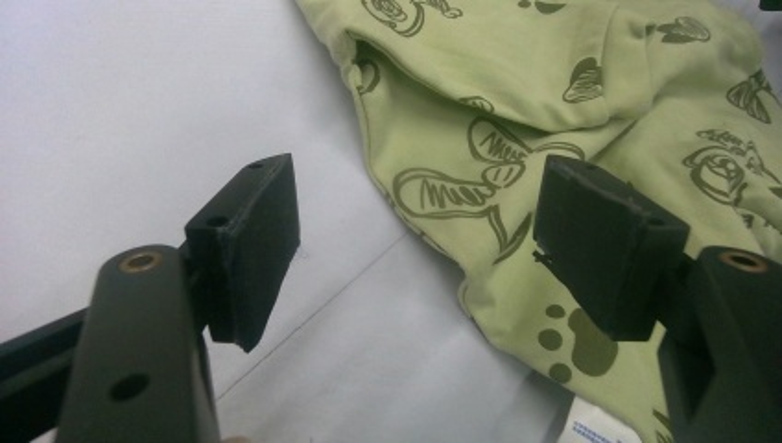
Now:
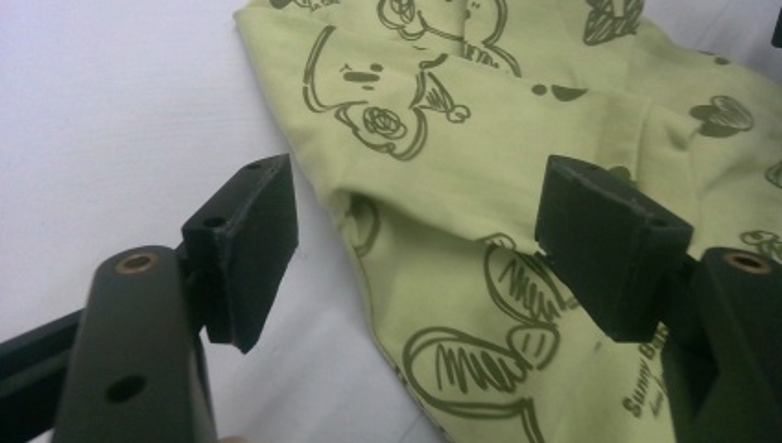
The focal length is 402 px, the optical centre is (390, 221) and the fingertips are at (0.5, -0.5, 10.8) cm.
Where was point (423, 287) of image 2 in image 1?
[414, 141]
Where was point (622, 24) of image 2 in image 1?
out of view
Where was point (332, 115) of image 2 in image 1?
out of view
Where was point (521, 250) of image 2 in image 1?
[497, 113]
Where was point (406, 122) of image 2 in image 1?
[407, 11]
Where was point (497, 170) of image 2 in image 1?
[482, 53]
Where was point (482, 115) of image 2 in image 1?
[472, 15]
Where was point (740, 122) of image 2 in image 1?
[698, 34]
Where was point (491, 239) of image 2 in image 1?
[473, 99]
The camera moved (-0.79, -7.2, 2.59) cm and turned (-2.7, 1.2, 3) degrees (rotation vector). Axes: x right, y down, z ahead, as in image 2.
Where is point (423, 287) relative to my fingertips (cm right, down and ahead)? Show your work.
In image 1: (414, 141)
Lens distortion: small
Without the rotation = (414, 141) rotated by (2.7, -1.2, -3) degrees = (401, 120)
Shift in y = 120 - 287 = -167 px
Pixels from centre = 120 - 221 = -101 px
Depth = (focal length · move down - pixels from centre · move ahead) / shift = (402 · (-7.2) - (-101) · 2.59) / (-167) = (-2894.4 - (-261.59)) / (-167) = -2632.81 / (-167) = 15.8 cm
Right of the camera = (x - centre x) · depth / focal length = (423 - 390) · 15.8 / 402 = 1.3 cm
Down from the camera = (y - centre y) · depth / focal length = (287 - 221) · 15.8 / 402 = 2.6 cm
From the fingertips = (right, down, depth) - fingertips = (1.3, 2.6, 15.8) - (0.5, -0.5, 10.8) = (0.8, 3.1, 5.0) cm
Between the fingers? no
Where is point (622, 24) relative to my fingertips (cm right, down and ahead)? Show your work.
In image 1: out of view, so can't triangulate
Depth ≈ 21.3 cm
Right of the camera ≈ 12.4 cm
Down from the camera ≈ -10.6 cm
From the fingertips = (right, down, depth) - fingertips = (12.4, -10.6, 21.3) - (0.5, -0.5, 10.8) = (11.9, -10.1, 10.5) cm
Between the fingers? no
